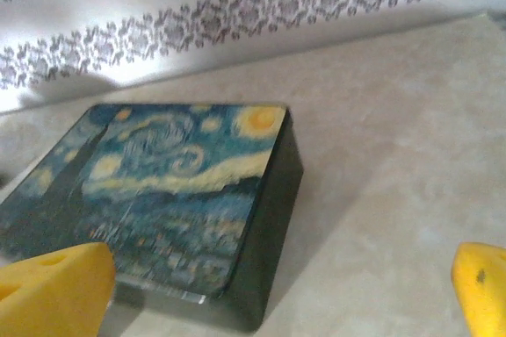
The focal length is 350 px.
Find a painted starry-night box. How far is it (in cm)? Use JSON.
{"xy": [186, 187], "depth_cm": 27.4}
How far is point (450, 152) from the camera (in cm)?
34.6
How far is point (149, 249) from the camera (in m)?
0.241
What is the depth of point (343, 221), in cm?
31.8
